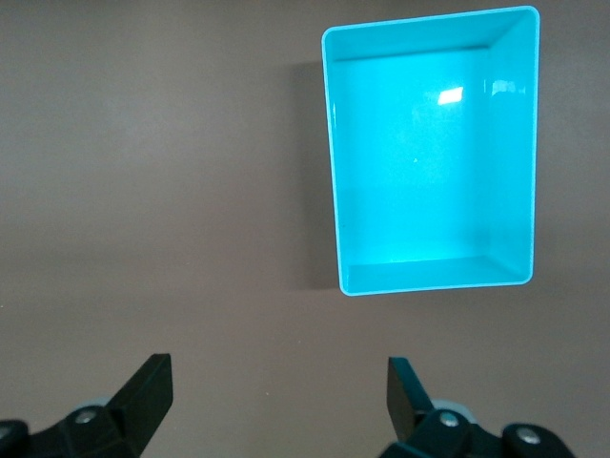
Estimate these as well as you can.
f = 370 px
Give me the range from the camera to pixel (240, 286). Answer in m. It's 0.583 m away.
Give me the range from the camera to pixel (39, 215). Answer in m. It's 0.575 m away.
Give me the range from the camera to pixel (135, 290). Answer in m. It's 0.592 m away.
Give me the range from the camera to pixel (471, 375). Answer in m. It's 0.592 m away.
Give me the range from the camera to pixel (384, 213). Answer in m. It's 0.549 m away.
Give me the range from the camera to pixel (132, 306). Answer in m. It's 0.598 m away.
